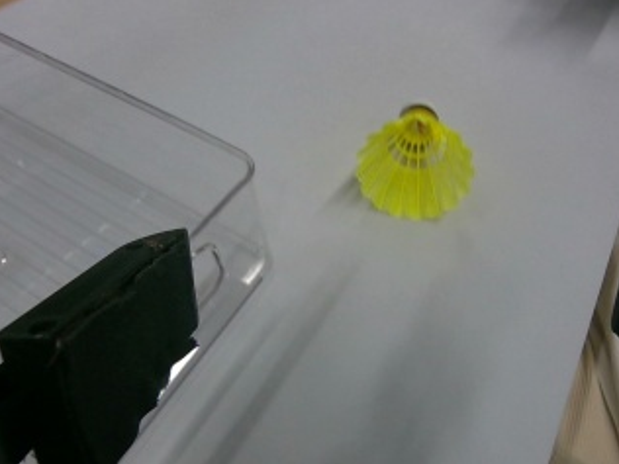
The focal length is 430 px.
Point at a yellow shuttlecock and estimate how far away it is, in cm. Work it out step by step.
Location: (414, 173)
Edge pixels: (376, 208), (452, 131)
Apparent size = sqrt((452 - 376)^2 + (208 - 131)^2) = 108 px
Real size: about 6.1 cm
Depth = focal length * real size / apparent size = 430 * 6.1 / 108 = 24.3 cm
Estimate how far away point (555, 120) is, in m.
0.307
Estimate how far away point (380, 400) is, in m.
0.196
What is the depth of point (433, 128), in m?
0.242
